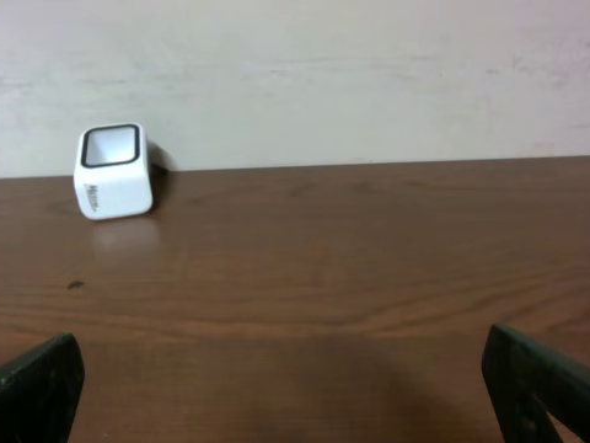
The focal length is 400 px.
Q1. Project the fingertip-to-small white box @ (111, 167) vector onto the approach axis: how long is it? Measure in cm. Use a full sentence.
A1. The axial distance from the jaws to the small white box is 38.1 cm.

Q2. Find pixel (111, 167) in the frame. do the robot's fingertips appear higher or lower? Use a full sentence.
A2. In the frame, the robot's fingertips appear lower than pixel (111, 167).

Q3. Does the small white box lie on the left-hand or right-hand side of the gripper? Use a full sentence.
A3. To grasp the small white box, the jaws have to slide left.

